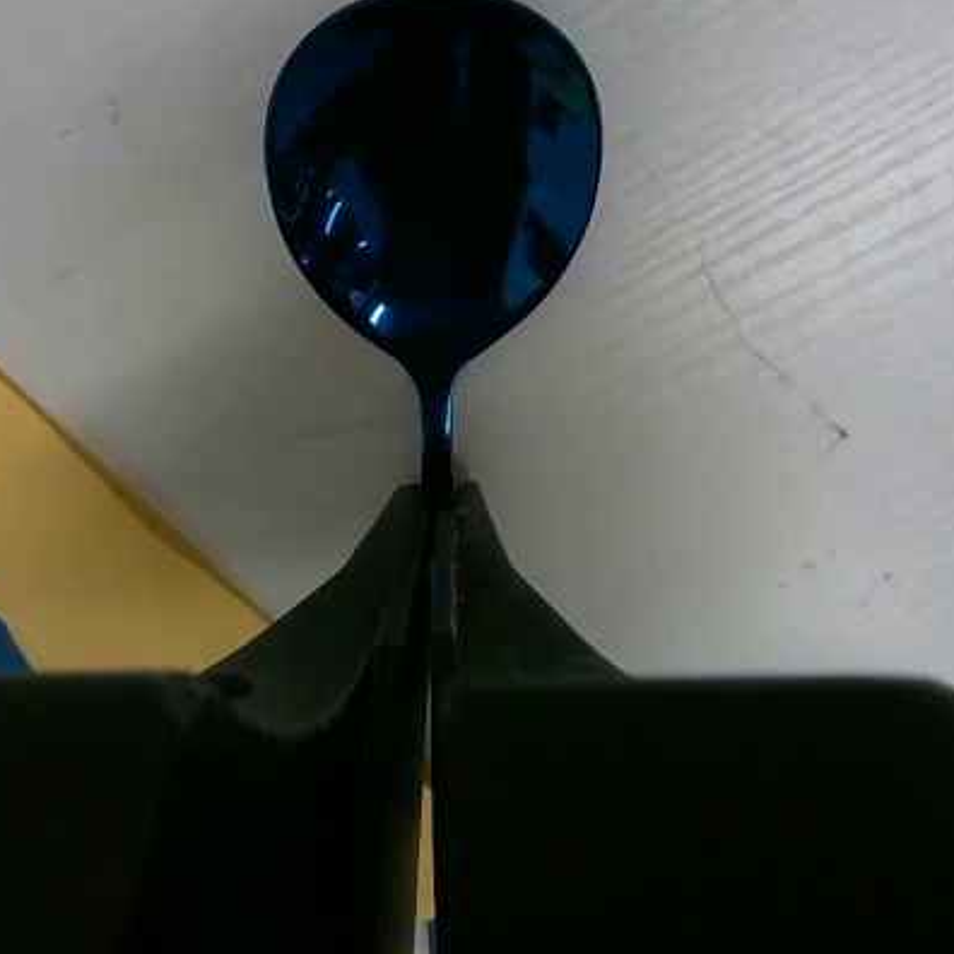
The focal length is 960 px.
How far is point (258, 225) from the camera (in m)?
0.128
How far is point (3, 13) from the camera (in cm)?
11.3
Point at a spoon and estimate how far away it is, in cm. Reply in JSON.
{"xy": [434, 145], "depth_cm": 11.5}
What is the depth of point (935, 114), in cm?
12.7
